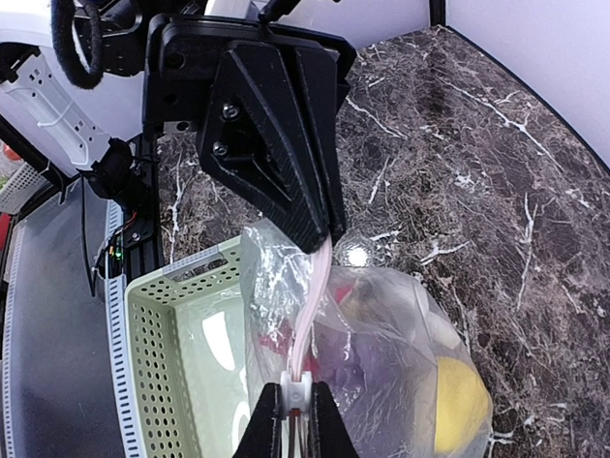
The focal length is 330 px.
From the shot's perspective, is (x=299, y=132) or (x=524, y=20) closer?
(x=299, y=132)

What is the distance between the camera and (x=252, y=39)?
11.4 centimetres

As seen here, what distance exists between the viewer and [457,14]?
1.940ft

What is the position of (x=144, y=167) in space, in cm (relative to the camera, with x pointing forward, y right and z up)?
(60.9, -32.2, 12.3)

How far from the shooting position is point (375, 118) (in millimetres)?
526

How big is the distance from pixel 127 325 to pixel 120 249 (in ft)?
0.727

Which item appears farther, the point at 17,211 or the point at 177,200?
the point at 17,211

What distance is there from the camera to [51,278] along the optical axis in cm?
54.4

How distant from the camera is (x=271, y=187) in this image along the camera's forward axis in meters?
0.132

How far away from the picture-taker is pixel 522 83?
494 mm

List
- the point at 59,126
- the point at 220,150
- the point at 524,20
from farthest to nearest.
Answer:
1. the point at 524,20
2. the point at 59,126
3. the point at 220,150

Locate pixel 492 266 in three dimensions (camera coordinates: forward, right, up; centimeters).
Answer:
(36.5, 23.2, -4.6)

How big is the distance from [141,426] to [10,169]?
75.9 centimetres

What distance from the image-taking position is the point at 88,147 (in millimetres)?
409

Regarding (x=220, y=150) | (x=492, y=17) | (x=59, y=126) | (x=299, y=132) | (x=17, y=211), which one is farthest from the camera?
(x=17, y=211)

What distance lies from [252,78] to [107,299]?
1.683ft

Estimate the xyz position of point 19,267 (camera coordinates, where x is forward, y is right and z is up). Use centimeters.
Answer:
(59.6, -69.3, -9.5)

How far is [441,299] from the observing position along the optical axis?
36.4 cm

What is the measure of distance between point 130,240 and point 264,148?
47.4 centimetres

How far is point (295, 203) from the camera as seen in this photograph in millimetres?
113

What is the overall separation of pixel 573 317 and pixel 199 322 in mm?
482

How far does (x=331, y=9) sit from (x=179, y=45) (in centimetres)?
63.4

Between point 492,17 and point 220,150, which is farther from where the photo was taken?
point 492,17
